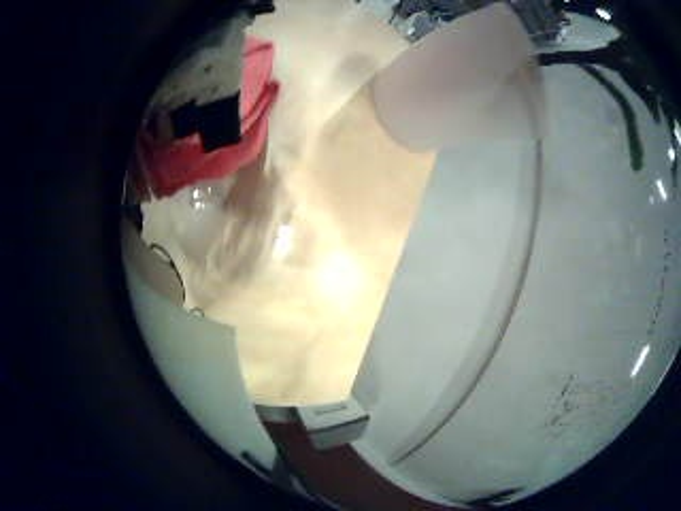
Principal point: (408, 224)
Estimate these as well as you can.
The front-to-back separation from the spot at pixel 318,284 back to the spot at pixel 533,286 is 26 cm.
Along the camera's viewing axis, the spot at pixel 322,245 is 19 cm out.
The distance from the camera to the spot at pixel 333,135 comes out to 17 cm.
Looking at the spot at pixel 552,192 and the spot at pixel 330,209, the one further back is the spot at pixel 552,192.
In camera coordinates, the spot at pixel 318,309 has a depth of 19 cm.
